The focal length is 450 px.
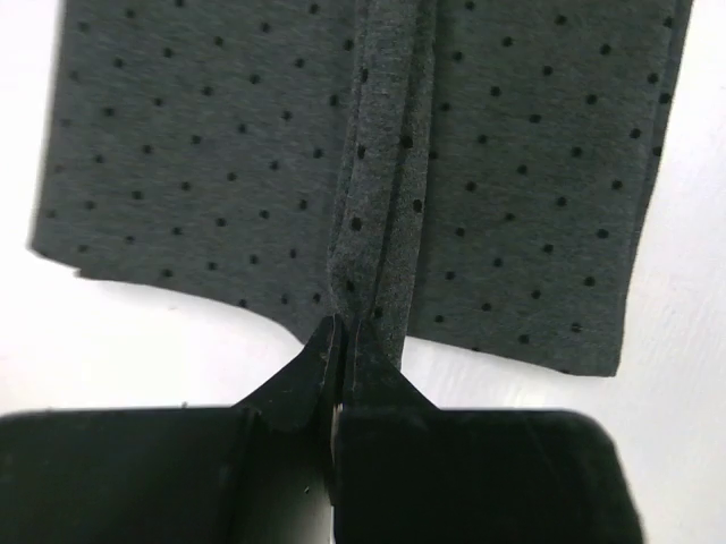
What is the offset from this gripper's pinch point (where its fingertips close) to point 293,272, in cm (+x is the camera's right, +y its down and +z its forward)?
(-2.7, -1.9, 5.2)

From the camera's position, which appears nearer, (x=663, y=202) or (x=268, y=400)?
(x=268, y=400)

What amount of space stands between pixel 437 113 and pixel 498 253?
0.211 feet

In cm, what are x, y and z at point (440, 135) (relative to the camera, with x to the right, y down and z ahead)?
(3.1, -6.0, 18.6)

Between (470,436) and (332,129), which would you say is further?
(332,129)

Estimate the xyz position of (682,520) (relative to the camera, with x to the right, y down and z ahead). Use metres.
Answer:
(0.154, 0.118, 0.214)

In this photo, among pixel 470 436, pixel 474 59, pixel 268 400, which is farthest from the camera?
pixel 474 59

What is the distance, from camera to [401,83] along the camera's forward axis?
0.575 ft

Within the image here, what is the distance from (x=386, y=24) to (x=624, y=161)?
0.110 meters

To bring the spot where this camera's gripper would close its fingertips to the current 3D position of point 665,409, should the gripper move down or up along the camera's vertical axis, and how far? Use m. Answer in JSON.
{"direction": "down", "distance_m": 0.045}

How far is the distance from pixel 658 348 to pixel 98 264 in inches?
10.33

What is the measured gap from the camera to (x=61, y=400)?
0.874ft

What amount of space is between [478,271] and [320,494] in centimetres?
14.0

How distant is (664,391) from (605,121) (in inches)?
4.95

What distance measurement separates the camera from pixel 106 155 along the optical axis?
200 mm

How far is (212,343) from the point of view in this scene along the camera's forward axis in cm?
24.1

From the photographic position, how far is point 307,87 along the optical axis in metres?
0.190

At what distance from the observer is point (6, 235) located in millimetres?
251

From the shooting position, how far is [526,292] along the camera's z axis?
0.191 meters

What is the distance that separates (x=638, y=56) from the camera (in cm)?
17.4

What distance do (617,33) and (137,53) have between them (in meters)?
0.201

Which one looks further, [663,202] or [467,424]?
[663,202]

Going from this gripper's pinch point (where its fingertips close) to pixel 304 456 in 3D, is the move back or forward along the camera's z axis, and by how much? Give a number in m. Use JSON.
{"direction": "back", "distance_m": 0.095}

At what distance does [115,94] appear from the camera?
19.6 centimetres

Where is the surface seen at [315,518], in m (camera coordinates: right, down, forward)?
(-0.008, 0.039, 0.071)

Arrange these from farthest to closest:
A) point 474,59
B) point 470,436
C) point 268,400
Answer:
point 474,59, point 268,400, point 470,436

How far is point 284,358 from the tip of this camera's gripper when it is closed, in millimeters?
97
